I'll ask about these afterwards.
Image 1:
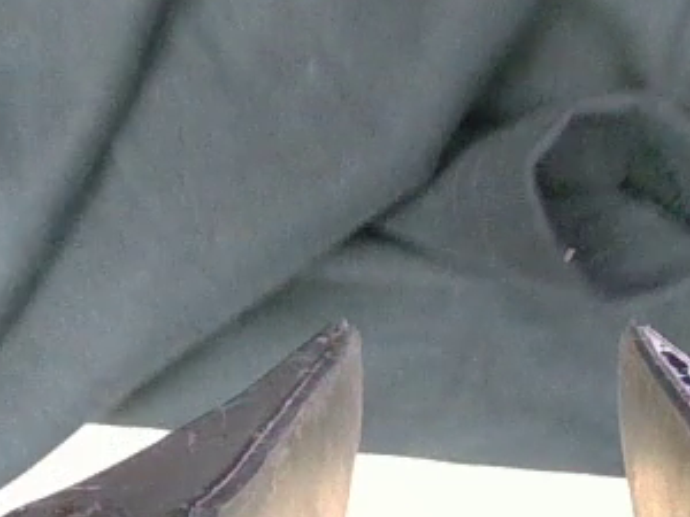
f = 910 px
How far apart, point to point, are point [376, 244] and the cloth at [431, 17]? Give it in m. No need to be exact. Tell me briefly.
Looks like 0.05 metres.
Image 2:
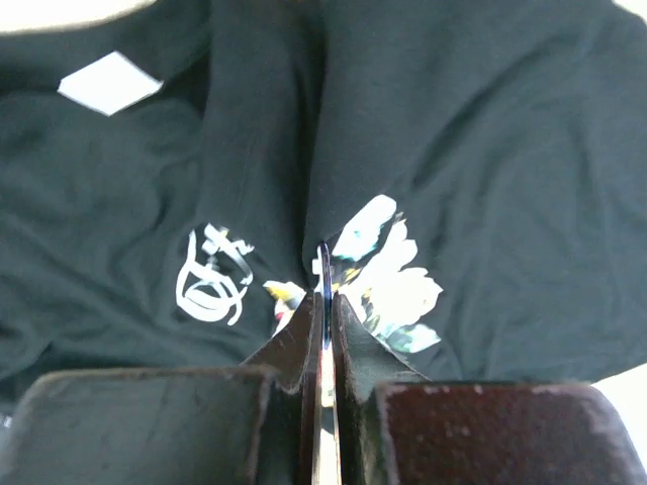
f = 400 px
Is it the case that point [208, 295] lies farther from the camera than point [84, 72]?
yes
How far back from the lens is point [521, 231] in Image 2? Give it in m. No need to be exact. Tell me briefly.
It's about 0.30 metres away.
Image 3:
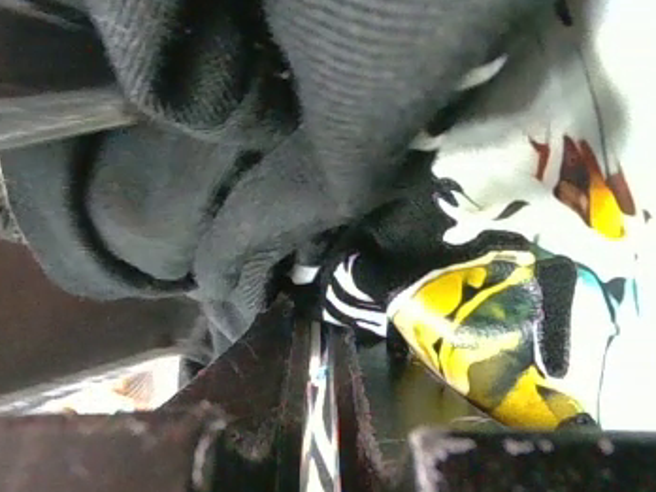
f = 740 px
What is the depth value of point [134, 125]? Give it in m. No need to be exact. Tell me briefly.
It's roughly 0.11 metres from the lens.
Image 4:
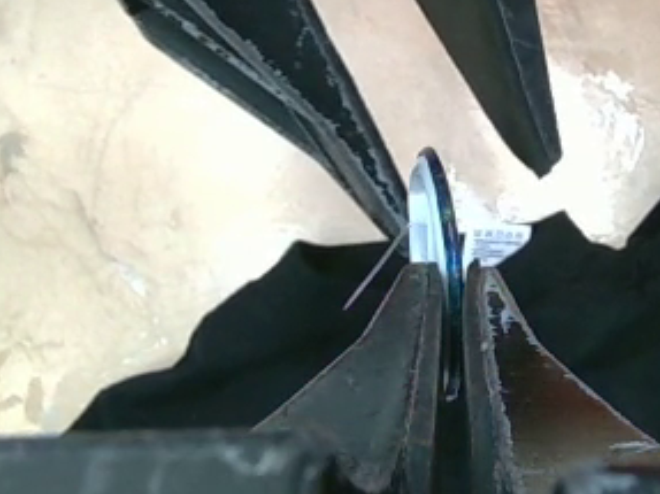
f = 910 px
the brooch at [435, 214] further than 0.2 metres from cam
no
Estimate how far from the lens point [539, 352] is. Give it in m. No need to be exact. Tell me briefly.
It's roughly 0.10 metres from the lens.
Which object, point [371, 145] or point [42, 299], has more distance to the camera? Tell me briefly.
My answer is point [42, 299].
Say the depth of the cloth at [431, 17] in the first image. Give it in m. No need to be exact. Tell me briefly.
It's about 0.19 metres away.
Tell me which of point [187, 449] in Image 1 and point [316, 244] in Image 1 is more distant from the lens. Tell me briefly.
Point [316, 244] in Image 1.
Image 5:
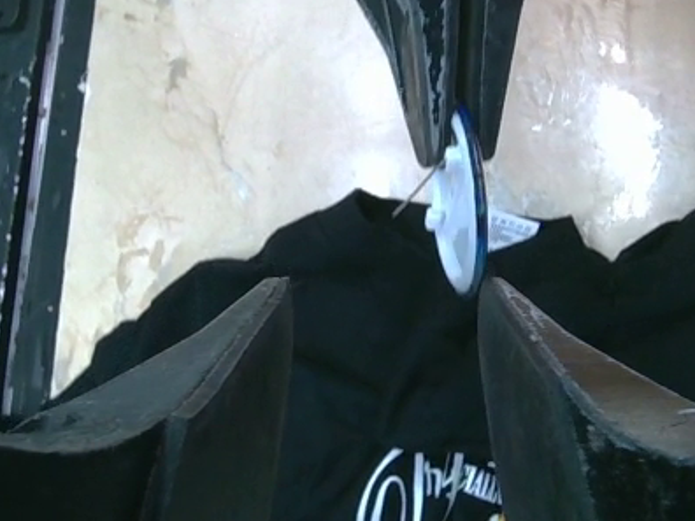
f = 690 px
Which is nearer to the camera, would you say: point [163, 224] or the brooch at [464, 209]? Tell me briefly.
The brooch at [464, 209], it seems.
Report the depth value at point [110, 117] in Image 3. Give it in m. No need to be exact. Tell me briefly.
Around 0.10 metres.
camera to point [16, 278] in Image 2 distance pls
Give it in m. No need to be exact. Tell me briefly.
Estimated at 0.24 metres.
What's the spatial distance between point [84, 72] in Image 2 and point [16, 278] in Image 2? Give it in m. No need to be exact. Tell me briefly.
Best guess: 0.14 metres.
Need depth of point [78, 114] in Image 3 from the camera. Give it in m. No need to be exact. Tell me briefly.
The depth is 0.10 metres.
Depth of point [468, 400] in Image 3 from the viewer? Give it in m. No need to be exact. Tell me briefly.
I'd say 0.08 metres.
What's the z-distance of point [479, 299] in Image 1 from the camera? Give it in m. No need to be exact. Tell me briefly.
0.20 metres.
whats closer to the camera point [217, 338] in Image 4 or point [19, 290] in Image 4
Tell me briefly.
Should be point [217, 338] in Image 4.
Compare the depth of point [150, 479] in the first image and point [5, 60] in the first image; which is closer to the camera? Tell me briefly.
Point [150, 479] in the first image is closer.
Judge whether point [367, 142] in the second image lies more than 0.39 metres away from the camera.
no
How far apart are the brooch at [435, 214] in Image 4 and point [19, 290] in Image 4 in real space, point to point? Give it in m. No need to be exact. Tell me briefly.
About 0.32 metres, straight-line.
